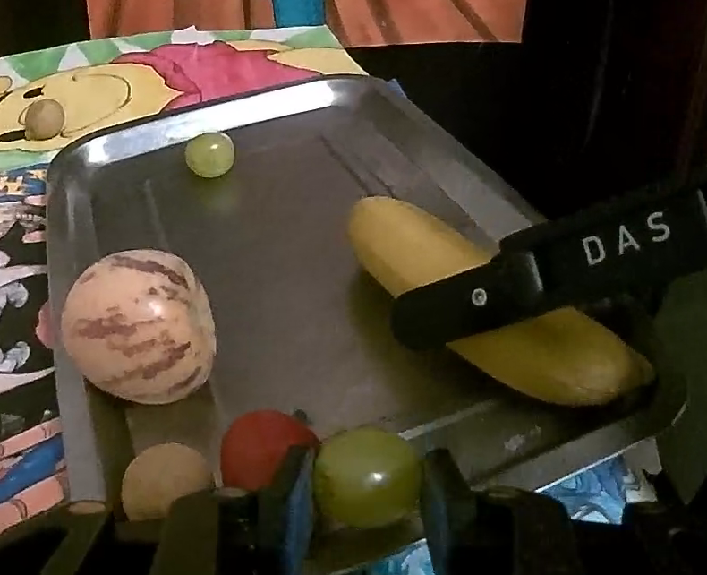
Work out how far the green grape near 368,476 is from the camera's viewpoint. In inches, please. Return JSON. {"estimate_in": 5.2}
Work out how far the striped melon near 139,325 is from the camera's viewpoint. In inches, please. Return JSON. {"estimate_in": 7.6}
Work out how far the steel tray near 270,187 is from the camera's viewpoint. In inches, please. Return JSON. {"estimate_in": 13.1}
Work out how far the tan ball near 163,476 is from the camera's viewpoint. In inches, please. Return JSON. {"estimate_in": 6.8}
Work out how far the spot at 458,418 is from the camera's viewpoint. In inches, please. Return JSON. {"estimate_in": 8.4}
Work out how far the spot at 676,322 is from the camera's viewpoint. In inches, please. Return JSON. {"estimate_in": 34.7}
